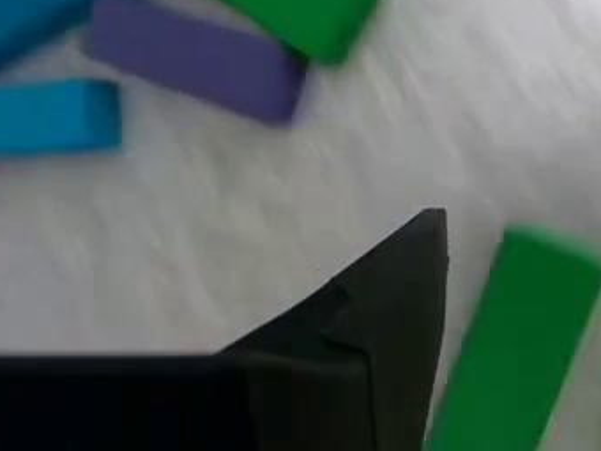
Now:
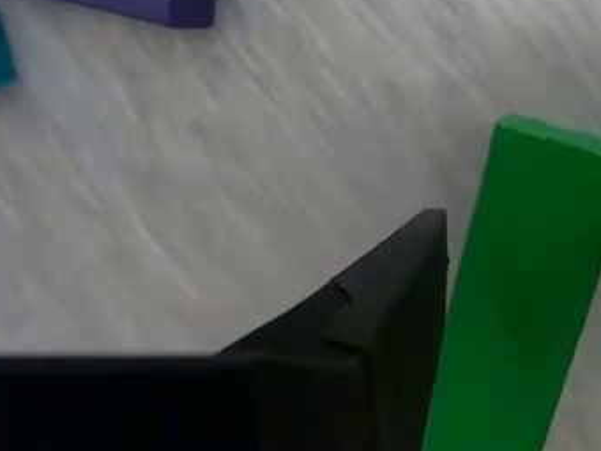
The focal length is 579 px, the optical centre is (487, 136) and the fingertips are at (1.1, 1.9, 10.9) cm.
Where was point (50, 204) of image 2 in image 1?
[122, 248]
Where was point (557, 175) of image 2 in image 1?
[549, 272]
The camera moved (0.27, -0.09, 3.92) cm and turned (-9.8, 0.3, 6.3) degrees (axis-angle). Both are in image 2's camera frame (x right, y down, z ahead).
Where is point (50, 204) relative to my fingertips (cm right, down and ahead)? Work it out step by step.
In image 1: (122, 248)
Lens distortion: small
Corrected for the turn = (122, 248) rotated by (9.8, -0.3, -6.3) degrees = (135, 186)
Shift in x = 135 − 50 = 85 px
Pixels from centre = 135 − 487 = -352 px
Depth = (focal length × move right − pixels from centre × move ahead) ÷ shift = (579 × 0.27 − (-352) × 3.92) ÷ 85 = (156.33 − (-1379.84)) ÷ 85 = 1536.17 ÷ 85 = 18.1 cm
Right of the camera ≈ -13.9 cm
Down from the camera ≈ 2.1 cm
From the fingertips = (right, down, depth) − fingertips = (-13.9, 2.1, 18.1) − (1.1, 1.9, 10.9) = (-15.0, 0.2, 7.2) cm
Between the fingers? no
